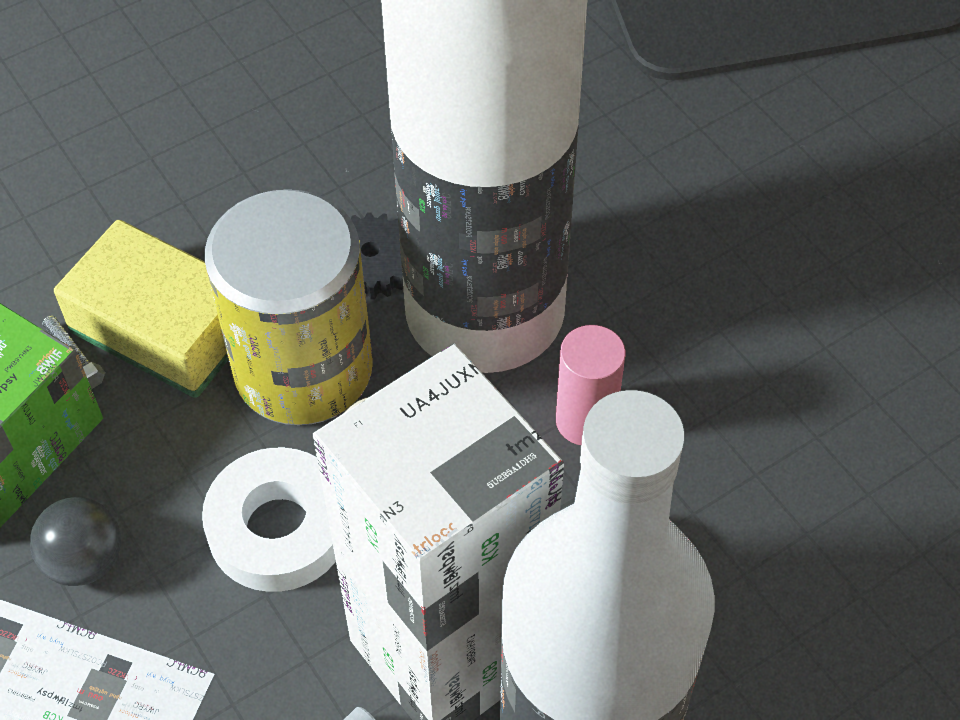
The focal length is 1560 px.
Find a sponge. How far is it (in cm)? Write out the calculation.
Position in the image: (146, 307)
Opposite edges: (122, 359), (180, 250)
Size in pixels = sqrt((180 - 122)^2 + (359 - 250)^2) = 123 px
True size ≈ 6.6 cm
Distance = focal length * true size / size in pixels = 1560 * 6.6 / 123 = 83.7 cm
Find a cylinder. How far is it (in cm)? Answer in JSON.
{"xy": [586, 376], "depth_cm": 75.7}
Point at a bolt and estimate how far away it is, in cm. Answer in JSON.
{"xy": [90, 368], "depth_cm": 82.3}
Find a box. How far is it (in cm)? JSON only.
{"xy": [433, 528], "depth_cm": 56.5}
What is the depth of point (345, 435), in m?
0.586
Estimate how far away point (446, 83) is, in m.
0.655
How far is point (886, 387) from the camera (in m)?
0.830
